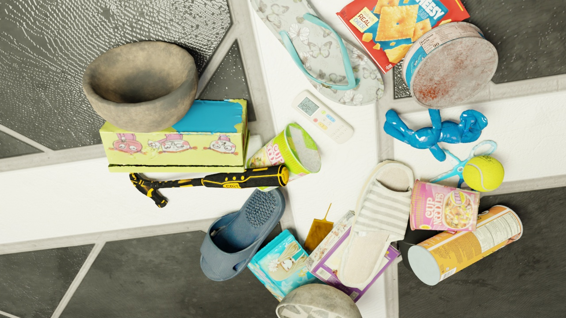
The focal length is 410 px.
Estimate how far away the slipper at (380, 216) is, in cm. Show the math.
Opposite edges: (397, 161), (361, 288)
Actual size parallel to the image plane ≈ 25.4 cm
Size in the image = sqrt((397 - 361)^2 + (288 - 161)^2) = 132 px
Distance from the camera = focal length * actual size / size in the image = 410 * 25.4 / 132 = 78.9 cm
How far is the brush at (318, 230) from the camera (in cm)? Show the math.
Opposite edges: (330, 203), (308, 252)
Actual size parallel to the image plane ≈ 11.4 cm
Size in the image = sqrt((330 - 308)^2 + (252 - 203)^2) = 54 px
Distance from the camera = focal length * actual size / size in the image = 410 * 11.4 / 54 = 86.6 cm
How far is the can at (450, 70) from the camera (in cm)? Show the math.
Opposite edges: (412, 96), (491, 43)
Actual size parallel to the image plane ≈ 14.6 cm
Size in the image = sqrt((491 - 412)^2 + (96 - 43)^2) = 95 px
Distance from the camera = focal length * actual size / size in the image = 410 * 14.6 / 95 = 63.0 cm
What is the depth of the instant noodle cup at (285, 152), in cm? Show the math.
Opposite edges: (248, 168), (298, 124)
Actual size parallel to the image plane ≈ 11.9 cm
Size in the image = sqrt((298 - 248)^2 + (168 - 124)^2) = 67 px
Distance from the camera = focal length * actual size / size in the image = 410 * 11.9 / 67 = 72.8 cm
